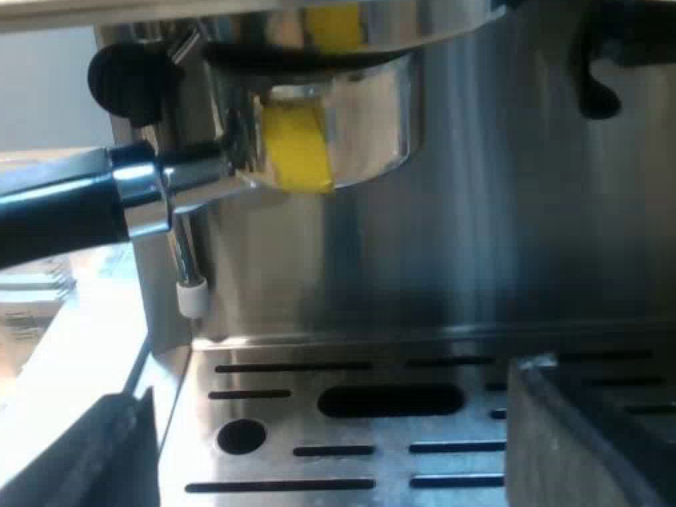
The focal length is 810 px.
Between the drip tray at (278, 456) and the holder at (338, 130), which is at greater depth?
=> drip tray
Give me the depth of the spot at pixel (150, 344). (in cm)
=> 36.2
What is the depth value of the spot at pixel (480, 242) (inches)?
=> 13.0
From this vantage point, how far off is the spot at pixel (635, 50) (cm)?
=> 26.9
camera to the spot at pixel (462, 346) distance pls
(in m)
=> 0.341
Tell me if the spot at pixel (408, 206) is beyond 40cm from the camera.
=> no
